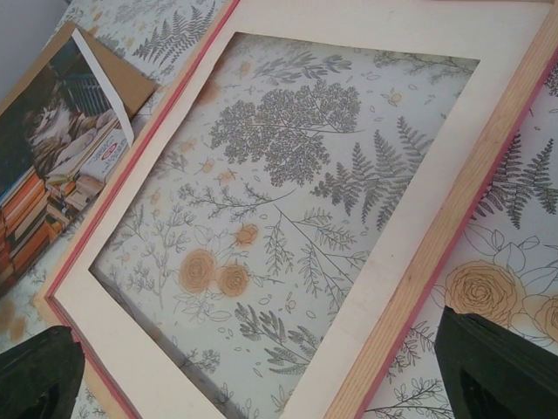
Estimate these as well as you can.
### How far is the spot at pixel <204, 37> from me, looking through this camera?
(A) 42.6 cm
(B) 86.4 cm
A

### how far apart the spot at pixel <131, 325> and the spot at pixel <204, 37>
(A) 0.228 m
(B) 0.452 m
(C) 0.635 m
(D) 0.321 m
D

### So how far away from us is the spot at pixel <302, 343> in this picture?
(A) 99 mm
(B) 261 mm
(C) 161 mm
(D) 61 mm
B

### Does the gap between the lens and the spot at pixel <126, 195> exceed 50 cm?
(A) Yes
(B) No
B

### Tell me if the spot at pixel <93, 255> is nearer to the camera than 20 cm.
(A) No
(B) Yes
A

